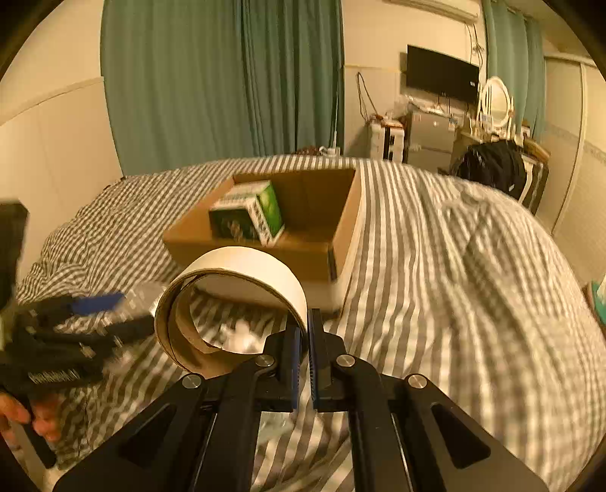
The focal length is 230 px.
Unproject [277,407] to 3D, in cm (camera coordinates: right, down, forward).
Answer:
(-0.8, 5.1, 6.5)

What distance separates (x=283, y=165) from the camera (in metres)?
0.603

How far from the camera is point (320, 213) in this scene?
369 millimetres

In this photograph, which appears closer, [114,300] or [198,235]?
[114,300]

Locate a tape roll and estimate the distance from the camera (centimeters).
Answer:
(235, 299), 28.4 centimeters

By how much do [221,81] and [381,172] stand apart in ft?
5.512

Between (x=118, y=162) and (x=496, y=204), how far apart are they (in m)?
1.249

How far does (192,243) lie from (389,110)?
7.110ft

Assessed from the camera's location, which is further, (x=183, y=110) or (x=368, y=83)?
(x=368, y=83)

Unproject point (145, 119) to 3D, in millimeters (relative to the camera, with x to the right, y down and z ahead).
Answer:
(-782, -662, 820)

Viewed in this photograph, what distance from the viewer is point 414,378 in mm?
68

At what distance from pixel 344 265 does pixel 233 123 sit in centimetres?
199.6

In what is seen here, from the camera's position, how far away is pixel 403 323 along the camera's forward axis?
22.1 cm

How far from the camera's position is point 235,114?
1751 mm

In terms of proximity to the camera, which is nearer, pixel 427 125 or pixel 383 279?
pixel 383 279

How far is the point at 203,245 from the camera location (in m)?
0.227

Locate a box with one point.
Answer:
[303, 243]

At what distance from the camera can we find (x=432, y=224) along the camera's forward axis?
0.371m

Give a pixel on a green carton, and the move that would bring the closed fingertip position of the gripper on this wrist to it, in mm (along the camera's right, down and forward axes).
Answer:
(249,216), offset (-74, -87, 186)

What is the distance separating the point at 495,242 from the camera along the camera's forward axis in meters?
0.275
